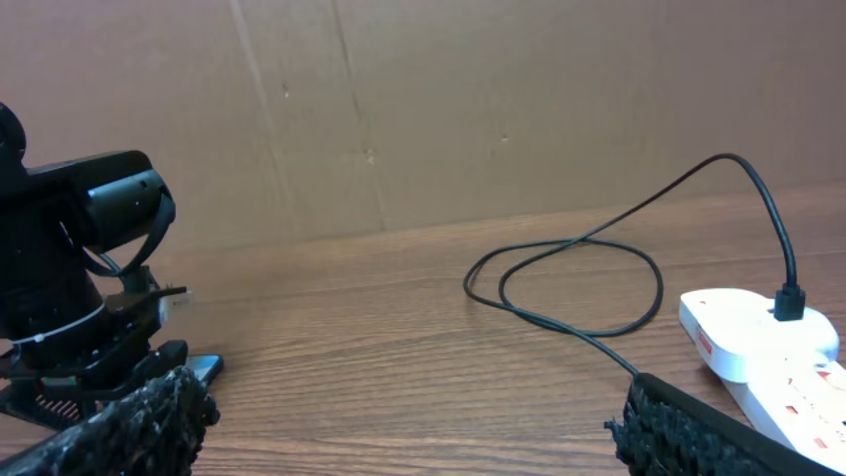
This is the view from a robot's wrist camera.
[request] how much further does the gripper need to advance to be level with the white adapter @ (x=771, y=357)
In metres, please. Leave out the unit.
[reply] 0.131
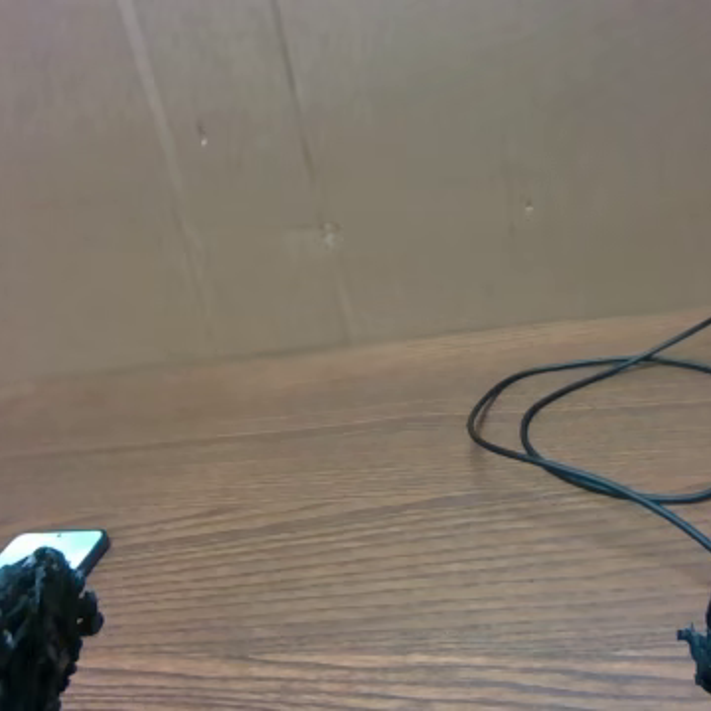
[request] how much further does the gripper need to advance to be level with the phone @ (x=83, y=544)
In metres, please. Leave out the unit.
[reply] 0.253
